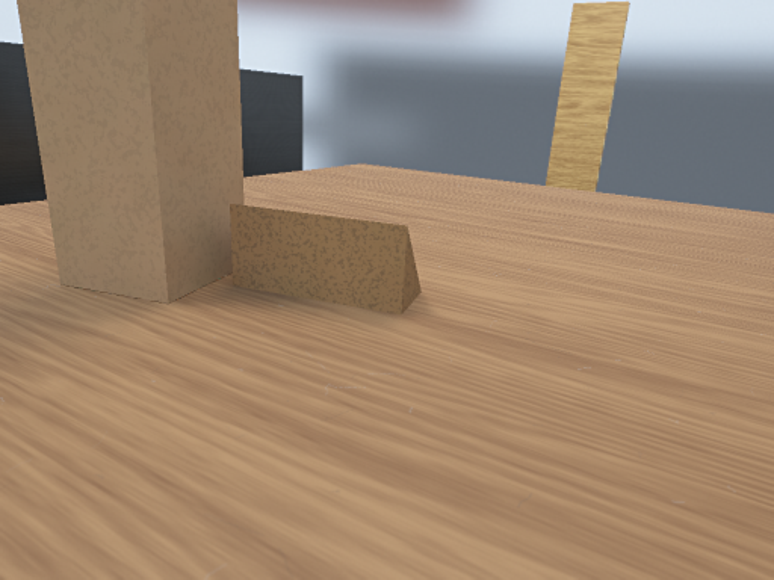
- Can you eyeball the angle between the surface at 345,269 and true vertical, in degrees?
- 0°
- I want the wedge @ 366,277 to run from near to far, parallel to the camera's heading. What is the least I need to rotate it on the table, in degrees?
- 73°
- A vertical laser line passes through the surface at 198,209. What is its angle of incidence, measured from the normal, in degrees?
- 90°
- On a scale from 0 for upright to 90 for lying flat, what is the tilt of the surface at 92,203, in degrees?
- 0°
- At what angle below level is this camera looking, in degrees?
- 19°
